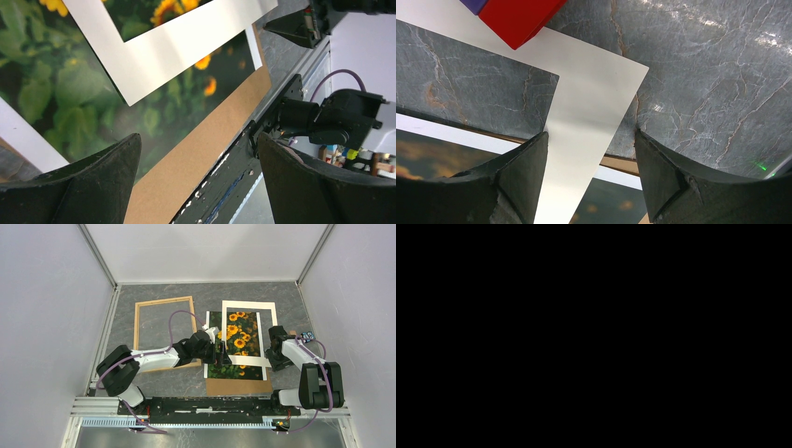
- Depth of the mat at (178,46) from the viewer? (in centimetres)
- Around 21.5 cm.
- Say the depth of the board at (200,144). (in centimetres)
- 26.5 cm.
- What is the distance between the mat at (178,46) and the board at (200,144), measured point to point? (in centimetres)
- Looks like 12.6 cm.
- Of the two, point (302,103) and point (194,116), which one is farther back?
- Point (302,103), it's more distant.
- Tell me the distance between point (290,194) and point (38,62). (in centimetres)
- Looks like 17.7 cm.
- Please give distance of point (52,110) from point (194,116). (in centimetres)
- Best guess: 14.3 cm.
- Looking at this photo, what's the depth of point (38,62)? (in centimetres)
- Looks like 13.9 cm.
